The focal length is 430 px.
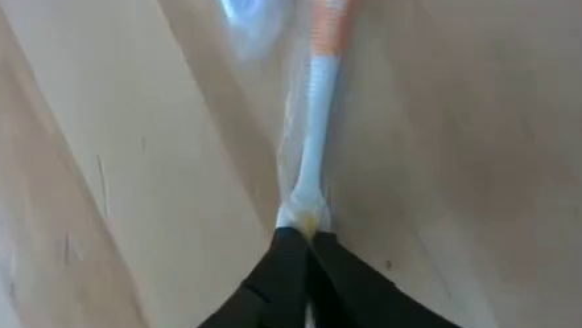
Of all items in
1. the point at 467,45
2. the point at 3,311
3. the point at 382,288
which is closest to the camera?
the point at 382,288

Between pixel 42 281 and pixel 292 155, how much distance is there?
0.10 m

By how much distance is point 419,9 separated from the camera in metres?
0.12

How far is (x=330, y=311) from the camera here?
8.0 cm

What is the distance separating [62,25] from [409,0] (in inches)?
3.98

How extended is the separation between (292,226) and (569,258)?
78mm

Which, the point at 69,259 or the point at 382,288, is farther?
the point at 69,259

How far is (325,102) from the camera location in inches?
4.70

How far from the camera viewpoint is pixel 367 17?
0.12 metres

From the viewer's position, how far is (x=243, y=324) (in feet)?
0.20

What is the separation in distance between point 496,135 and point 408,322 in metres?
0.07

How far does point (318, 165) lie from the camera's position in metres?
0.12

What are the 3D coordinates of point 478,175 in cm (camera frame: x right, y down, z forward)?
(5.2, 0.3, 12.2)

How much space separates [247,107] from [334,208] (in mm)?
39

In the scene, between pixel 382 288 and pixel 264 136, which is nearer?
pixel 382 288

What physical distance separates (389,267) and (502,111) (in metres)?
0.05

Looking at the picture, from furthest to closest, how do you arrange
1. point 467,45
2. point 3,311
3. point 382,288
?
1. point 3,311
2. point 467,45
3. point 382,288

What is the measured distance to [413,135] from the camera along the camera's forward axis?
122 millimetres

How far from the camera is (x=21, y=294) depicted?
139 millimetres

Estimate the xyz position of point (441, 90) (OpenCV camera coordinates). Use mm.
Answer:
(41, -20, 119)

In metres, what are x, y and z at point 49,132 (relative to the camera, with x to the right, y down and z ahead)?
(-0.077, -0.010, 0.131)

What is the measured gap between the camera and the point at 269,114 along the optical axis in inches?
4.88
